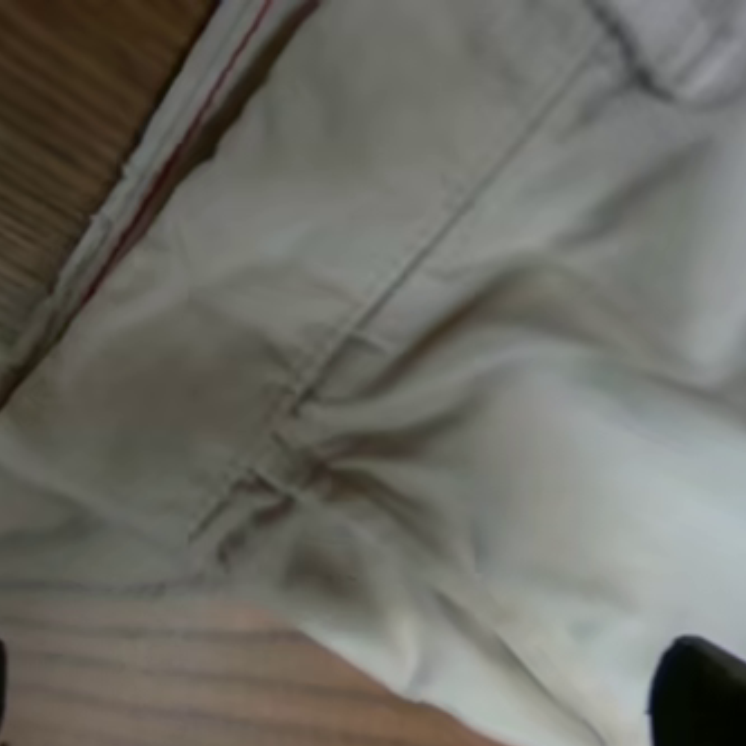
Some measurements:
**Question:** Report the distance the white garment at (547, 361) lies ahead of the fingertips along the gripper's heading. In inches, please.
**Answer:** 2.4in.

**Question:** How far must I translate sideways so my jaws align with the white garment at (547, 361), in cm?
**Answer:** Right: 4.2cm.

